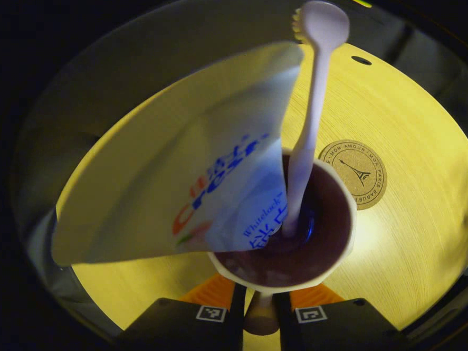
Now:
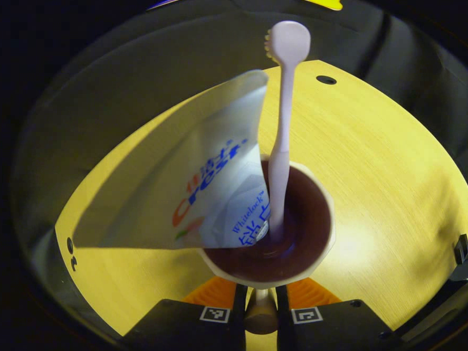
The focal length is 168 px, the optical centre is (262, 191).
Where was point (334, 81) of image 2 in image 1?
[368, 62]
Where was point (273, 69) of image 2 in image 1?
[309, 47]
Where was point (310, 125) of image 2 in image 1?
[358, 96]
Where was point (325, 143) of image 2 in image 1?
[374, 114]
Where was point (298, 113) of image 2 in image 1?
[344, 83]
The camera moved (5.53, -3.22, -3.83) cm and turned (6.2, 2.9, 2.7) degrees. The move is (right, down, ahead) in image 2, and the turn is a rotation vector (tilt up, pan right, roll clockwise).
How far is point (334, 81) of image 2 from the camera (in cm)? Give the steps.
Match in image 1: (368, 62)
Lens distortion: too large to triangulate
Depth ≈ 32.3 cm
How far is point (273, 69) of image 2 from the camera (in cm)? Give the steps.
Match in image 1: (309, 47)
Lens distortion: too large to triangulate
Depth ≈ 33.9 cm
